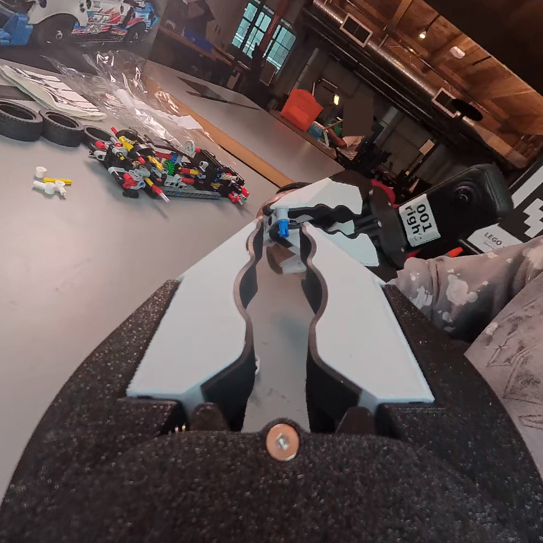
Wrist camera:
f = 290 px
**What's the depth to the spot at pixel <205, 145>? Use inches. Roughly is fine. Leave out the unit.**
24

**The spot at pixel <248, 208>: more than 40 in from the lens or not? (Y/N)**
N

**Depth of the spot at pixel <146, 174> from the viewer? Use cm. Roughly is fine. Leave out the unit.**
35

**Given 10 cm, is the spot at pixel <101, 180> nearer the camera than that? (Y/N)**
N

